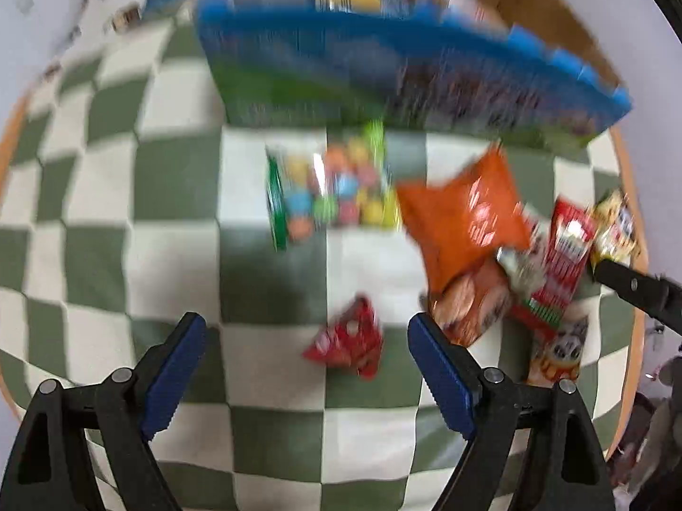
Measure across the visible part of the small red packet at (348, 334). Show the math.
Real size ≈ 5.1 cm
Edges: (338, 367), (362, 294)
Size in pixels = sqrt((362 - 338)^2 + (367 - 294)^2) = 77 px
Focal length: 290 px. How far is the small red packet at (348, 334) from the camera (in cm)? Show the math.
Distance = focal length * real size / size in pixels = 290 * 5.1 / 77 = 19.2 cm
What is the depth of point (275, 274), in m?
0.186
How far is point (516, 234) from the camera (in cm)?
16.8
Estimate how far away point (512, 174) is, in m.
0.193
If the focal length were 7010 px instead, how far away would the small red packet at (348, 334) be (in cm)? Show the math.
Distance = focal length * real size / size in pixels = 7010 * 5.1 / 77 = 464.3 cm
